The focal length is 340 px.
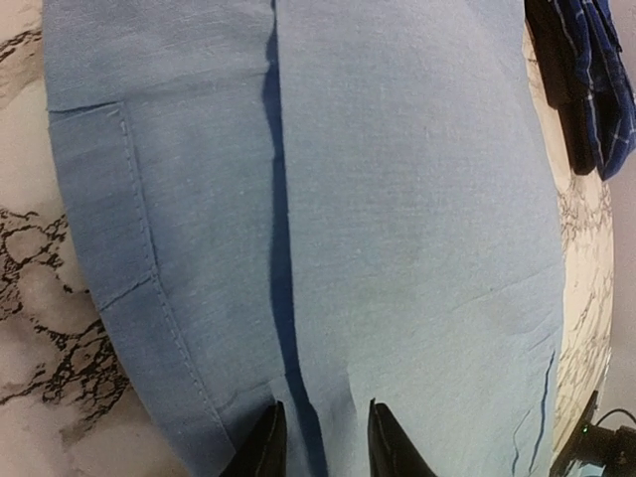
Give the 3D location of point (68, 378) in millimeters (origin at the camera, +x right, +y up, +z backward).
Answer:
(-70, -36, -68)

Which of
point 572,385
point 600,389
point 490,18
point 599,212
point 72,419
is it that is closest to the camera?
point 72,419

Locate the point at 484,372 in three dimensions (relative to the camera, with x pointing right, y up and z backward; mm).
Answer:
(82, -65, -151)

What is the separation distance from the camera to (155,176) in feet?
0.243

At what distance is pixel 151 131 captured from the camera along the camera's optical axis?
0.236ft

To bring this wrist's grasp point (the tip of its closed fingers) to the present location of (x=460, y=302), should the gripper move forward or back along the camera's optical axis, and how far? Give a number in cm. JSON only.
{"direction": "forward", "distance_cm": 3.3}

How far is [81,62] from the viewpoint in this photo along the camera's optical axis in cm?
6.1

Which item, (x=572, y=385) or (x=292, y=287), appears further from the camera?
(x=572, y=385)

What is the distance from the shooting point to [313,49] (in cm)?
8.3

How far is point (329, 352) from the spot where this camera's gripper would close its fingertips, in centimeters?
2.1

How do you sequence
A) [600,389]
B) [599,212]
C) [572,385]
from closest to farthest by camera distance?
[572,385]
[599,212]
[600,389]

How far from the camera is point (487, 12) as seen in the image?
143 mm

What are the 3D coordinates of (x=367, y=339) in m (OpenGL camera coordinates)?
(0.014, -0.030, -0.105)

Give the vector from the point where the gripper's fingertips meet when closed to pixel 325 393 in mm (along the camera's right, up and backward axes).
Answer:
(-1, 6, -7)

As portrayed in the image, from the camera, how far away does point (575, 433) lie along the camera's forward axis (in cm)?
35.5

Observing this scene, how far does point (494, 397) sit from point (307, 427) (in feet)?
0.408

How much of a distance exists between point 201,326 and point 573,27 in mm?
332

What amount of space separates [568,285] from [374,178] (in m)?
0.271

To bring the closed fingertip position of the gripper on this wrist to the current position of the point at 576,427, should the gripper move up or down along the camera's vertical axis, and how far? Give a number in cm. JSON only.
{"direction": "down", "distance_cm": 22.3}

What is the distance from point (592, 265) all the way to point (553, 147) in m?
0.186

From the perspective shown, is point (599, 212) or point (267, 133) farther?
point (599, 212)

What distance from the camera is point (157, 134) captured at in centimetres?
7.3

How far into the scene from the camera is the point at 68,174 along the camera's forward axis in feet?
0.218

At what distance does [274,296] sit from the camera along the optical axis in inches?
3.60

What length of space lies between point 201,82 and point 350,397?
105 millimetres

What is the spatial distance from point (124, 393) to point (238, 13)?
108 mm
